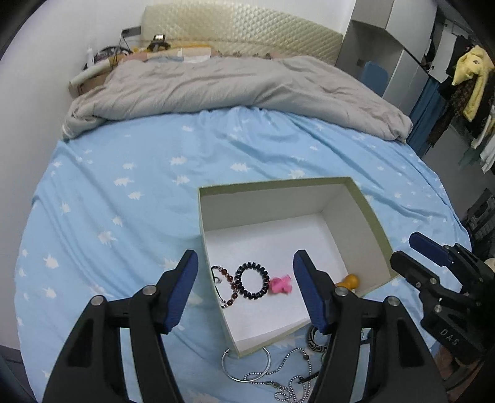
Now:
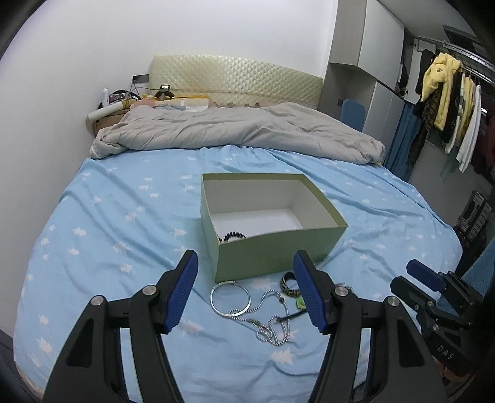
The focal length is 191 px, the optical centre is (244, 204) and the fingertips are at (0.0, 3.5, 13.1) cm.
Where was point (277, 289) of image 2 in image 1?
[303, 344]
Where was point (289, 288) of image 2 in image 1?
[317, 345]
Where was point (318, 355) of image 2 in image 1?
out of view
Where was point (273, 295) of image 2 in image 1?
[297, 353]
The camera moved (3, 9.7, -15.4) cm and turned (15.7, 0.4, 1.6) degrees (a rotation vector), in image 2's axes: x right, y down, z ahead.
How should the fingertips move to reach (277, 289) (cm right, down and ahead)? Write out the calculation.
Match in image 1: (303, 344)
Lens distortion: too large to triangulate
Estimated depth: about 30.2 cm
Right of the camera: about 5.7 cm
Down from the camera: about 14.6 cm
From the fingertips = (right, down, depth) - fingertips = (5.7, 14.6, 30.2) - (0.0, 3.5, 13.1) = (5.7, 11.1, 17.1) cm
If I closed now, would that point be between the fingertips? no
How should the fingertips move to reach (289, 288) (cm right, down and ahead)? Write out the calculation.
Match in image 1: (317, 345)
Lens distortion: too large to triangulate
Estimated depth: about 29.4 cm
Right of the camera: about 7.5 cm
Down from the camera: about 14.3 cm
From the fingertips = (right, down, depth) - fingertips = (7.5, 14.3, 29.4) - (0.0, 3.5, 13.1) = (7.5, 10.8, 16.3) cm
If I closed now, would that point be between the fingertips? no
